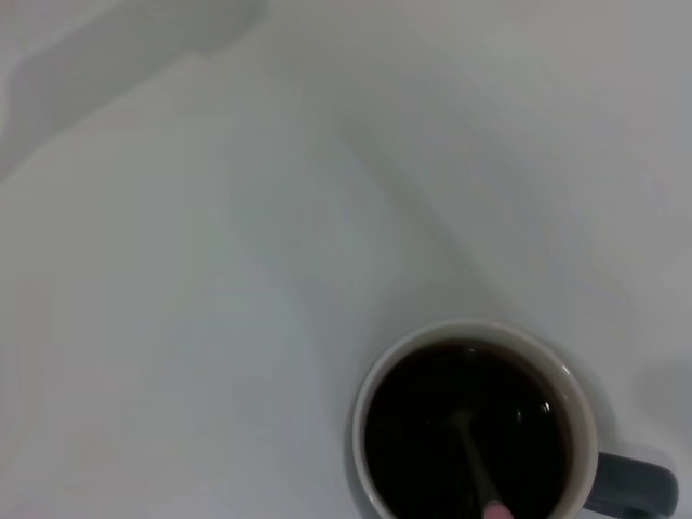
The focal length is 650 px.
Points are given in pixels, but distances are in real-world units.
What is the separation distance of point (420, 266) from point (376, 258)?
22mm

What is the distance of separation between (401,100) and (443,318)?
127mm

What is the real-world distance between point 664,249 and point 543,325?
0.238ft

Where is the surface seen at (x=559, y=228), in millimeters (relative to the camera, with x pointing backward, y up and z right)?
(-329, 16, 103)

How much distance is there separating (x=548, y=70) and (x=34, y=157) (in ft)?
0.941

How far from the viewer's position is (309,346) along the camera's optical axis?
315 millimetres

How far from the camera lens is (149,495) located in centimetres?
29.4

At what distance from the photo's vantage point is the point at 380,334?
314mm

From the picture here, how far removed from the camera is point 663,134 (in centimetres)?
34.4

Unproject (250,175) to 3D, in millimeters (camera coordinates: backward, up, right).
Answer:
(-351, 46, -55)

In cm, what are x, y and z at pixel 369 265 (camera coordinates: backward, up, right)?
(-32.8, -0.2, 0.8)

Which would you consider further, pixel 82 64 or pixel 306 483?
pixel 82 64

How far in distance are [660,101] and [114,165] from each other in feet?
0.967

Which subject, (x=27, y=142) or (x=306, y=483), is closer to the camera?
(x=306, y=483)

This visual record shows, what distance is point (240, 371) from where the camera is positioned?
0.312 meters

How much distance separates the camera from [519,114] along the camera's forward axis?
35.4cm

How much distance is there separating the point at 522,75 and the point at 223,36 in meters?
0.173

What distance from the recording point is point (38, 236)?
1.133 ft

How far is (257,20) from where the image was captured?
0.388 metres

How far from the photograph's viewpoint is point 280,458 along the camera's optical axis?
29.6 centimetres
